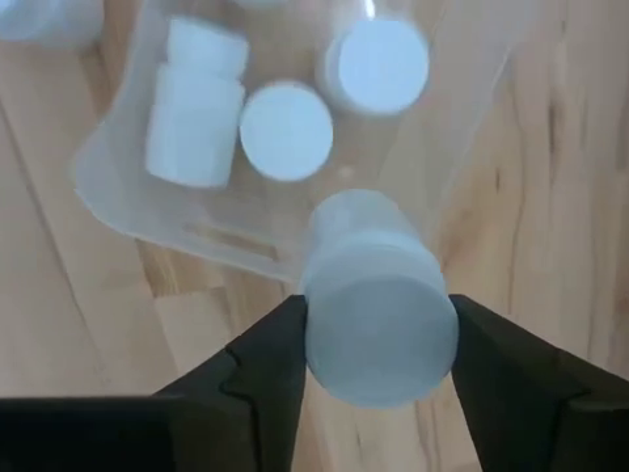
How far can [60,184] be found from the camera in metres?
0.239

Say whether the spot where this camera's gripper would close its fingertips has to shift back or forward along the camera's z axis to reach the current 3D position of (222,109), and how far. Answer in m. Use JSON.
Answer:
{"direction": "forward", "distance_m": 0.087}

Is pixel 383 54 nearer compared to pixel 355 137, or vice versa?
pixel 383 54

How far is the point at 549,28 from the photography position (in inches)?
9.06

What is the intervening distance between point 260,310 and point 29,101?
0.549 ft

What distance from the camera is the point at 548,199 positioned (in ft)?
0.856

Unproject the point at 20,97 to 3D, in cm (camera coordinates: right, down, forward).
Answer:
(-15.0, -7.1, 22.4)

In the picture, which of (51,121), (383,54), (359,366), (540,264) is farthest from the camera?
(540,264)

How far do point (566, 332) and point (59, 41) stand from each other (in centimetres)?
34.8

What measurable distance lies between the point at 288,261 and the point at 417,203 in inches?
3.38

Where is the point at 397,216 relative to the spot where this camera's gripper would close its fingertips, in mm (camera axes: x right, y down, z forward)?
(9, -25, 21)

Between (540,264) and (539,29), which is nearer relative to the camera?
(539,29)

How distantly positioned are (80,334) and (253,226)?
127 mm

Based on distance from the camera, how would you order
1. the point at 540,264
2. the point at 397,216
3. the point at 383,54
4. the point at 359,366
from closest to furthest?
the point at 359,366
the point at 397,216
the point at 383,54
the point at 540,264

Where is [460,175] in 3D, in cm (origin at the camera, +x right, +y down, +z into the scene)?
(8.9, -3.7, 25.2)

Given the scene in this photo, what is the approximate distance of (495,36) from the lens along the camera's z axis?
0.753 ft

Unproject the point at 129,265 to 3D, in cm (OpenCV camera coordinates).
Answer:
(-10.9, 1.7, 25.6)

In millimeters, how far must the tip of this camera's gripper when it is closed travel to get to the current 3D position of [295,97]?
92

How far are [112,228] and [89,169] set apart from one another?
0.113ft

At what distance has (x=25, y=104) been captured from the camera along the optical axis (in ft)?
0.739

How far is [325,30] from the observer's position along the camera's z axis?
223 mm

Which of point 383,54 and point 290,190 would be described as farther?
point 290,190

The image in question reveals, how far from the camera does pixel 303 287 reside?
10.8 cm

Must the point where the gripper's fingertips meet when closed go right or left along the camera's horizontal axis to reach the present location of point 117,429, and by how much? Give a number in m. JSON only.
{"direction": "left", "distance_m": 0.033}

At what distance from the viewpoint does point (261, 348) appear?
7.5 cm

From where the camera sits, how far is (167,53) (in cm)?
18.8

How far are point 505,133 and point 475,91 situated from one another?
32mm
